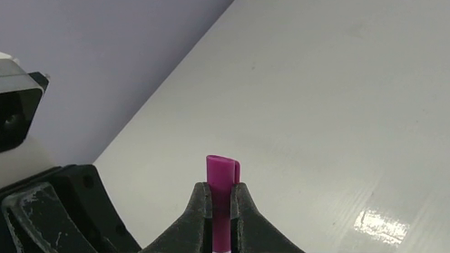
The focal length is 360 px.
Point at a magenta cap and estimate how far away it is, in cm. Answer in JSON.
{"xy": [222, 170], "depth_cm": 14.1}
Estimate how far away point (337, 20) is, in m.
0.573
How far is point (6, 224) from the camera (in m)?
0.159
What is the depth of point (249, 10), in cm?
76.5
